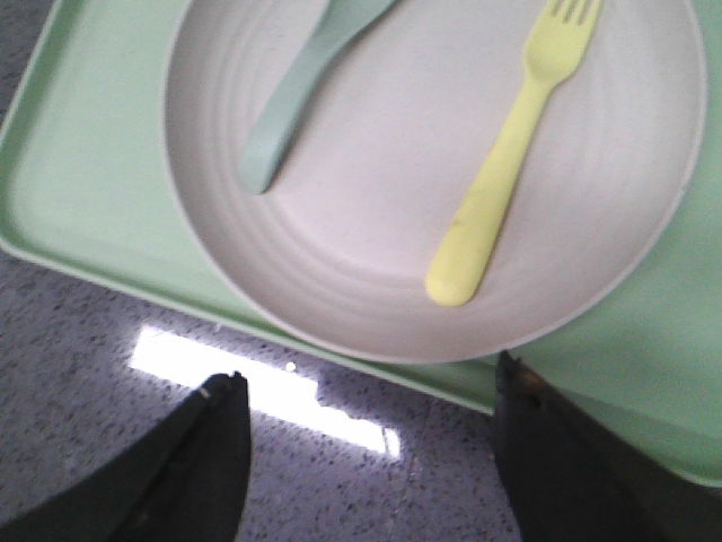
[request] Say the move that gets the fingers lined up with the grey-green spoon.
[reply] Along its own axes, the gripper should go toward the grey-green spoon by 1.5 centimetres to the left and 7.5 centimetres up.
[request] For the next grasp on the light-green tray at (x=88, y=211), shift left or shift right?
[reply] Relative to the end effector, the light-green tray falls on the left.
[request] With respect to the gripper, is the cream-white plate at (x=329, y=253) located on the left or on the right?
[reply] The lateral correction needed for the cream-white plate is to the left.
[request] what's the forward distance to the light-green tray from the fingertips along the gripper's axis
[reply] Along the tool axis, the light-green tray sits beyond the tool tip by 16.5 centimetres.
